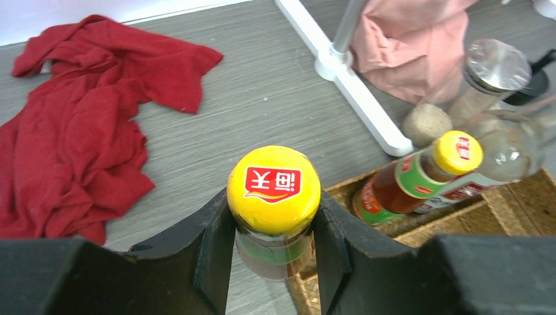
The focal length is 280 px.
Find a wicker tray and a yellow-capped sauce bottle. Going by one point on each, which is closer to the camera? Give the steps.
Wicker tray: pixel (512, 210), depth: about 39.9 cm
Yellow-capped sauce bottle: pixel (273, 189), depth: about 10.7 cm
Comparison: 10.7 < 39.9
Closer to the camera: yellow-capped sauce bottle
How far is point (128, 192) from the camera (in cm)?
32.8
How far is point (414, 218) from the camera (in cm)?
38.1
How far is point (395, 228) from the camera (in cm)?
37.5
